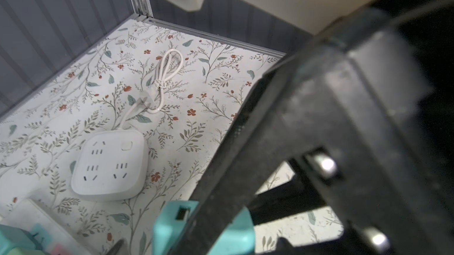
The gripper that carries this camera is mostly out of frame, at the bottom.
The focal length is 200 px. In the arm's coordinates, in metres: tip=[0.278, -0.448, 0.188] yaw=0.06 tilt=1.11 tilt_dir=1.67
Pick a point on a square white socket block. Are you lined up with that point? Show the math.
Square white socket block: pixel (109, 170)
Going straight down, the gripper lands at: (199, 251)
Gap right in the picture ≈ -0.138 m
Gap up in the picture ≈ 0.118 m
Picture right, in the arm's axes = (cos(yaw), sin(yaw)) = (cos(0.06), sin(0.06)) = (0.998, 0.060)
Picture up, in the arm's axes = (-sin(yaw), cos(yaw)) = (-0.060, 0.998)
Move = gap right × picture right + gap up × picture up = -0.138 × (0.998, 0.060) + 0.118 × (-0.060, 0.998) = (-0.145, 0.109) m
Target = tip + move = (0.278, -0.448) + (-0.145, 0.109) = (0.133, -0.339) m
Length of the move = √((-0.145)² + 0.109²) = 0.181 m
Lined up (within 0.02 m)? 0.181 ≥ 0.02, so no
